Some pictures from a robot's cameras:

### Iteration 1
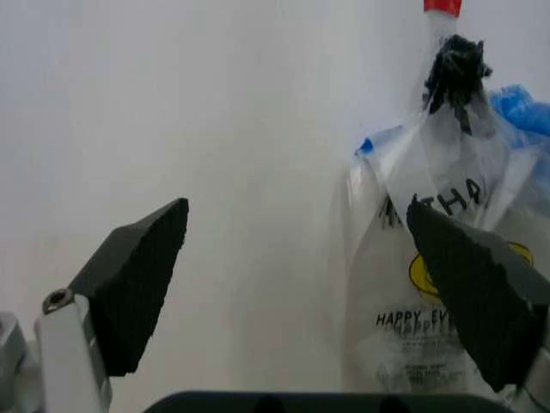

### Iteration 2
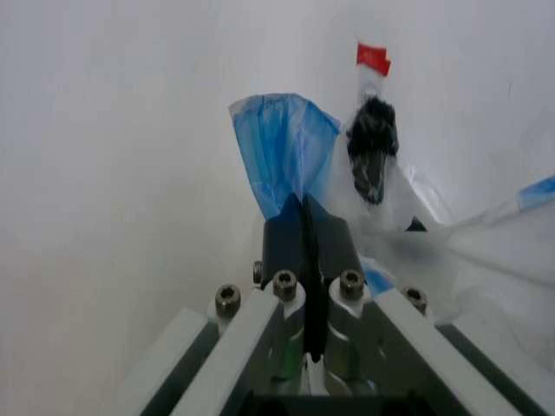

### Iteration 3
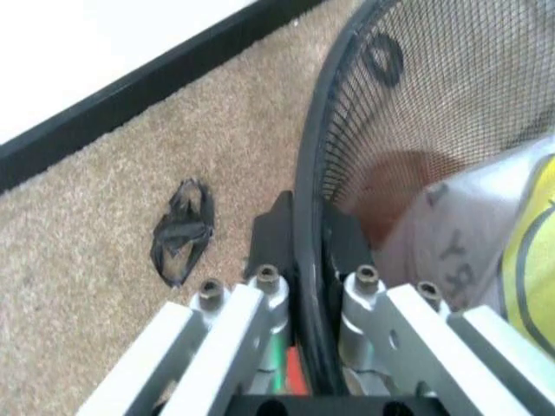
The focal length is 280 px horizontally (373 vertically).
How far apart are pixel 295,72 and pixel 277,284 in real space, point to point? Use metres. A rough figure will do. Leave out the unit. 0.36
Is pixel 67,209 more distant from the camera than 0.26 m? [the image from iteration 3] Yes.
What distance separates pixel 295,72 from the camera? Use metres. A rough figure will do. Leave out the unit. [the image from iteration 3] 0.41
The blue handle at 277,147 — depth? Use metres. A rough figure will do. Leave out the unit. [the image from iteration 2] 0.14
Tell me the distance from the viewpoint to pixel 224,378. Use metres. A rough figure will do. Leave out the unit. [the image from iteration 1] 0.47
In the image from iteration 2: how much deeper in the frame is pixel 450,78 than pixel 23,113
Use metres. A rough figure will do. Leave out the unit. 0.08
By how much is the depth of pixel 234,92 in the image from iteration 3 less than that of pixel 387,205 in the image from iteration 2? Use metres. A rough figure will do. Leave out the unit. 0.07
